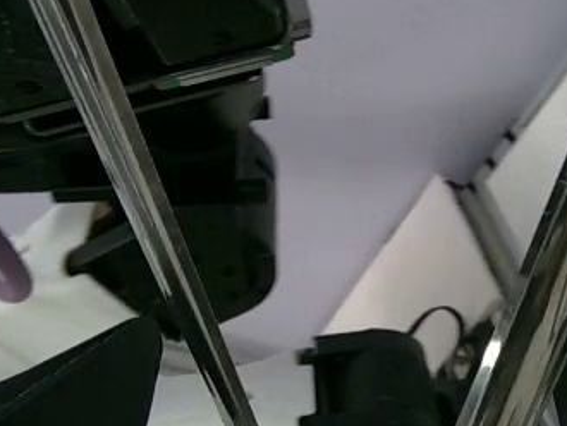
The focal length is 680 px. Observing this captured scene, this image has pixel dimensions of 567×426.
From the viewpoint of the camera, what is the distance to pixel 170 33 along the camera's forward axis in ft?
0.41

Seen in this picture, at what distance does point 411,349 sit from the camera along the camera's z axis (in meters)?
0.38

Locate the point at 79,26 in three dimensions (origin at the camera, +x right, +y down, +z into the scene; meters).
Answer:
(-0.032, -0.029, 0.113)

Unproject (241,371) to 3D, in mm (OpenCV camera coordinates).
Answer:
(-23, 90, 386)

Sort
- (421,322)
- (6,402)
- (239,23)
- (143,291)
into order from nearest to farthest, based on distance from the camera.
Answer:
(6,402)
(239,23)
(143,291)
(421,322)

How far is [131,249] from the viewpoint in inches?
10.43

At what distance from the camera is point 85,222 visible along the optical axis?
286 mm

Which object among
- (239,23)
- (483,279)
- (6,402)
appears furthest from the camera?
(483,279)

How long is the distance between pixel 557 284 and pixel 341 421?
265 millimetres

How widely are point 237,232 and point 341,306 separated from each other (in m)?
0.50

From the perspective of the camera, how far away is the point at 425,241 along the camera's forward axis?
613mm

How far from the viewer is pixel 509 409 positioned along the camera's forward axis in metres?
0.11

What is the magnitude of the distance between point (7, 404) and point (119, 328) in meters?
0.04

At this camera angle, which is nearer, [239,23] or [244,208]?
[239,23]

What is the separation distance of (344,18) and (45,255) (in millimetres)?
346

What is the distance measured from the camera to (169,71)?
0.457 feet

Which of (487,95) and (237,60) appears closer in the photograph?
(237,60)

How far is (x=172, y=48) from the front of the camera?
0.13 m

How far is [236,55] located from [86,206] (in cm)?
17.2

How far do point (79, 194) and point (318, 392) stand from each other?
0.17m

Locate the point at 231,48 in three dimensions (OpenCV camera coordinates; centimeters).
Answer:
(-1.0, -3.2, 13.5)

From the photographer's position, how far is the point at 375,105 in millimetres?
596

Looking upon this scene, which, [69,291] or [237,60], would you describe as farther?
[69,291]
